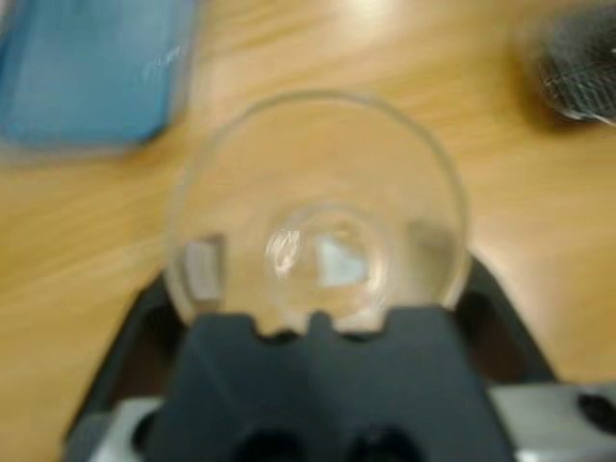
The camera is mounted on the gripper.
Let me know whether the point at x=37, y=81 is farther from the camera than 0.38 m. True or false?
False.
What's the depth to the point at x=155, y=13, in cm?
Approx. 20.9 cm.
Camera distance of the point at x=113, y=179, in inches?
Approx. 8.0 in.
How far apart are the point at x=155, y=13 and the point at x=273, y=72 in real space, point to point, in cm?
Approx. 10.4 cm.
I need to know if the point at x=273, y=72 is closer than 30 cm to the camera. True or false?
True.
